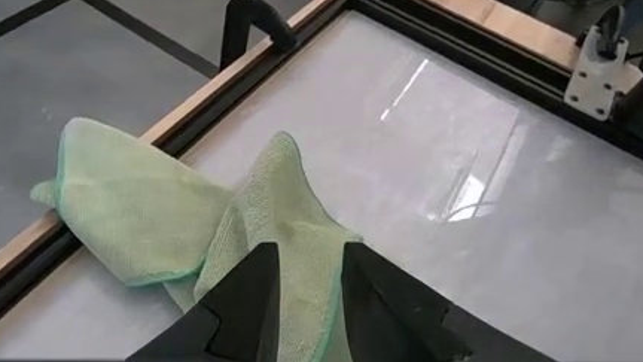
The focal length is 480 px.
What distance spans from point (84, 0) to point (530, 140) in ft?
6.263

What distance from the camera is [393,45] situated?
24.46 inches

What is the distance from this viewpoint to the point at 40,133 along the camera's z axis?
1451mm

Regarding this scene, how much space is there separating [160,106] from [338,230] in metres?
1.374

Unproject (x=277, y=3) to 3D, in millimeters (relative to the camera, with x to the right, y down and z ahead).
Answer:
(-197, -778, 2107)

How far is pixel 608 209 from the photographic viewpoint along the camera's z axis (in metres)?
0.528

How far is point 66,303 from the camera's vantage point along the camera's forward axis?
344 millimetres

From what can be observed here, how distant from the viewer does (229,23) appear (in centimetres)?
57.6

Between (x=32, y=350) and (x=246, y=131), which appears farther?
(x=246, y=131)

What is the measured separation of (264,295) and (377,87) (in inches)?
20.12

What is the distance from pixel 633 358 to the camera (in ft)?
1.405

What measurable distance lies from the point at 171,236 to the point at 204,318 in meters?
0.303

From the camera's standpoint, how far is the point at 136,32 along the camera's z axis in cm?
182.8

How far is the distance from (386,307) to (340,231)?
33.4cm

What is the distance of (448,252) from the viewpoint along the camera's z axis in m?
0.450

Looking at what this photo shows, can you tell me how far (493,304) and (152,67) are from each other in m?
1.594

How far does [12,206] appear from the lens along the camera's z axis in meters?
1.287

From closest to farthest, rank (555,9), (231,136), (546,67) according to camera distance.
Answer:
(231,136) → (546,67) → (555,9)

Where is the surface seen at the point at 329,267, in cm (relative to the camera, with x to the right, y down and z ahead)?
(0.5, 6.3, 35.4)

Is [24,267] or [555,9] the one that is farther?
[555,9]

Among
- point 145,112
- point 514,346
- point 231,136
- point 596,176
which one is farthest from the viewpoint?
point 145,112

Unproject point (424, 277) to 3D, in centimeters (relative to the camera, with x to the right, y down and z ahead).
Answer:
(8.8, 8.4, 42.9)

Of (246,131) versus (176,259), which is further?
(246,131)
